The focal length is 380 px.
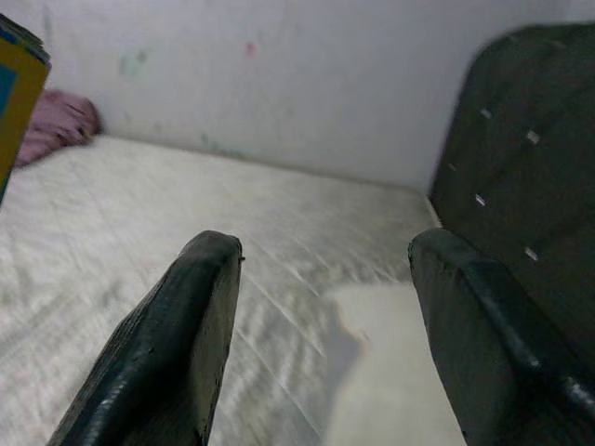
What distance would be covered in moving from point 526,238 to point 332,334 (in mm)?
392

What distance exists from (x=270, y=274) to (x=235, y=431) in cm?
34.2

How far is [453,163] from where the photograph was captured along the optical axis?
1.099 meters

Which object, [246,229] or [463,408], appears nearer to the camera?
[463,408]

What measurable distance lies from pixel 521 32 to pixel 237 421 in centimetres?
107.0

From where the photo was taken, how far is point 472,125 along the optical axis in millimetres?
997

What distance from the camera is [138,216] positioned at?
92.7 cm

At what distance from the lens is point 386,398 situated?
1.283ft

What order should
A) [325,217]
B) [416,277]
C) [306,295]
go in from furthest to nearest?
[325,217]
[306,295]
[416,277]

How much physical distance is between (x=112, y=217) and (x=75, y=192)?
0.590 feet

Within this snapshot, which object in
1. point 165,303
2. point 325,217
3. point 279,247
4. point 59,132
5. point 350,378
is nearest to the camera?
point 165,303

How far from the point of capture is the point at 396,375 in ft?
1.356

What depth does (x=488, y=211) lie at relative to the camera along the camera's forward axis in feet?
2.694

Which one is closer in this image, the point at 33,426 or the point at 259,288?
the point at 33,426

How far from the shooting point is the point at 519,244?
67.8 cm

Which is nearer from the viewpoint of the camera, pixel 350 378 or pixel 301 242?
pixel 350 378

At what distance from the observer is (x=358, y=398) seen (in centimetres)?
40.7

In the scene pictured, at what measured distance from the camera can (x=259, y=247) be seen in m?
0.874

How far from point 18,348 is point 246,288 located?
364 millimetres

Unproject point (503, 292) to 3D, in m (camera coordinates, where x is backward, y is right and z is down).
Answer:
(-0.067, 0.037, 0.013)

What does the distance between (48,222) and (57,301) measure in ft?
0.966

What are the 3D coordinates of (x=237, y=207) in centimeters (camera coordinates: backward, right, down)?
(-103.6, -16.4, -3.3)

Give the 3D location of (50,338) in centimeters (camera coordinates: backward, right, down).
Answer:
(-57.2, -37.4, 18.0)
